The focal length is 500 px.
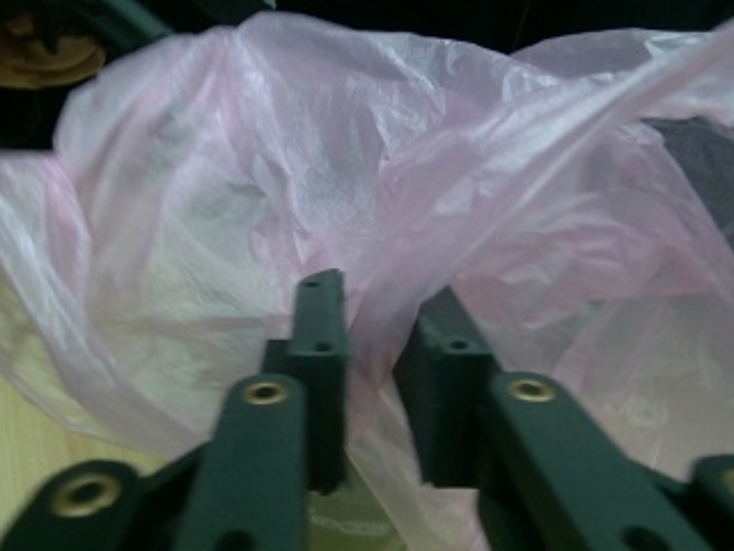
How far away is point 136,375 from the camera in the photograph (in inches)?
4.85

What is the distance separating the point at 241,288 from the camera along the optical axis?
0.125 m

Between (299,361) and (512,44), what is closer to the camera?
(299,361)

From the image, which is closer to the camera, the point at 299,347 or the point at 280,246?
the point at 299,347

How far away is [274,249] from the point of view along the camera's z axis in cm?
13.3

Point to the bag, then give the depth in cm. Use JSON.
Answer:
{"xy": [223, 187], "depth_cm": 14.6}

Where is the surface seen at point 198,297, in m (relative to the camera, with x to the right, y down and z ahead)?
(-0.043, 0.006, 0.125)

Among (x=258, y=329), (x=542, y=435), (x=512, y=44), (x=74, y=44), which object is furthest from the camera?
(x=512, y=44)

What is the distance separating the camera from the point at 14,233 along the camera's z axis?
0.127 meters

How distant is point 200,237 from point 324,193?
1.48 inches

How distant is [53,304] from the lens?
0.122 m

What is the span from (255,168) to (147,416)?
0.077 meters

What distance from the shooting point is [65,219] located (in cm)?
13.6

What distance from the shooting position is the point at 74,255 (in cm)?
13.2

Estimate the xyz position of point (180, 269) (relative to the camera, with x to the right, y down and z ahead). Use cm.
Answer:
(-5.0, -0.2, 13.0)

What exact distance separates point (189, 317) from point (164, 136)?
0.201 ft

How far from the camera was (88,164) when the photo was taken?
5.60 inches
